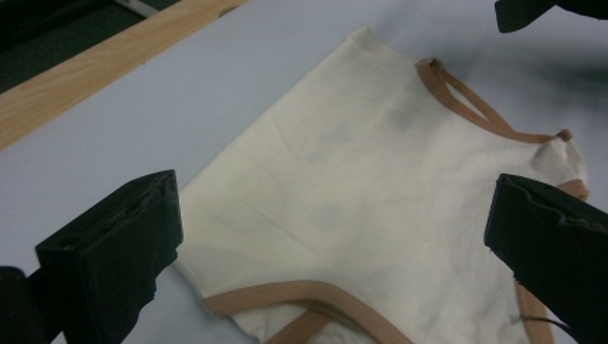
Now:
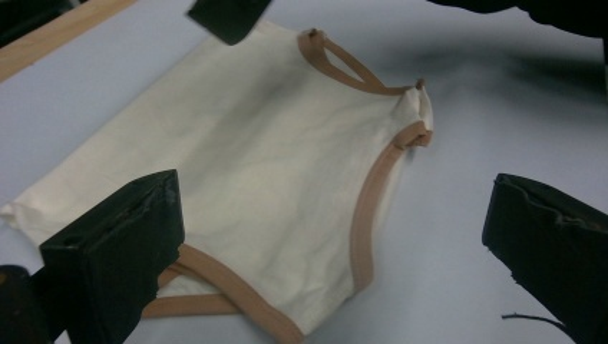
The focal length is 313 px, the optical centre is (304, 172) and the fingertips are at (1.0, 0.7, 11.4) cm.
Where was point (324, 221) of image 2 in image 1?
[483, 279]
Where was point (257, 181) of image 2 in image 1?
[401, 223]
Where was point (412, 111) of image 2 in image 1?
[564, 165]
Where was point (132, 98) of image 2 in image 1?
[254, 113]
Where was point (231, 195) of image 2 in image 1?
[376, 236]
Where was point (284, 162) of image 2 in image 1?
[426, 205]
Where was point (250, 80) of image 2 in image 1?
[373, 107]
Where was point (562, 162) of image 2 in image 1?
out of view
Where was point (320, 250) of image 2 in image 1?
[486, 314]
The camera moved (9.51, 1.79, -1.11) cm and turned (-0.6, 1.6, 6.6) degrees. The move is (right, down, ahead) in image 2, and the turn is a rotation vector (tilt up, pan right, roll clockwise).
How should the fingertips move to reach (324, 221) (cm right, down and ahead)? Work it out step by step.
Same point in image 1: (483, 279)
Lens distortion: small
Without the rotation = (483, 279) rotated by (0.6, -1.6, -6.6) degrees = (482, 253)
Disparity in x = 482 - 324 = 158 px
Pixels from centre = 482 - 304 = 178 px
Depth = (focal length * move right - pixels from centre * move ahead) / disparity = (313 * 9.51 - 178 * (-1.11)) / 158 = (2976.63 - (-197.58)) / 158 = 3174.21 / 158 = 20.1 cm
Right of the camera = (x - centre x) * depth / focal length = (324 - 304) * 20.1 / 313 = 1.3 cm
Down from the camera = (y - centre y) * depth / focal length = (221 - 172) * 20.1 / 313 = 3.1 cm
From the fingertips = (right, down, depth) - fingertips = (1.3, 3.1, 20.1) - (1.0, 0.7, 11.4) = (0.3, 2.4, 8.7) cm
Would closing now pinch that exact spot? no
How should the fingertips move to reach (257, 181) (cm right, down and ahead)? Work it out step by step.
Same point in image 1: (401, 223)
Lens distortion: small
Without the rotation = (401, 223) rotated by (0.6, -1.6, -6.6) degrees = (396, 208)
Disparity in x = 396 - 257 = 139 px
Pixels from centre = 396 - 304 = 92 px
Depth = (focal length * move right - pixels from centre * move ahead) / disparity = (313 * 9.51 - 92 * (-1.11)) / 139 = (2976.63 - (-102.12)) / 139 = 3078.75 / 139 = 22.1 cm
Right of the camera = (x - centre x) * depth / focal length = (257 - 304) * 22.1 / 313 = -3.3 cm
Down from the camera = (y - centre y) * depth / focal length = (181 - 172) * 22.1 / 313 = 0.6 cm
From the fingertips = (right, down, depth) - fingertips = (-3.3, 0.6, 22.1) - (1.0, 0.7, 11.4) = (-4.3, -0.1, 10.7) cm
Would closing now pinch that exact spot? no
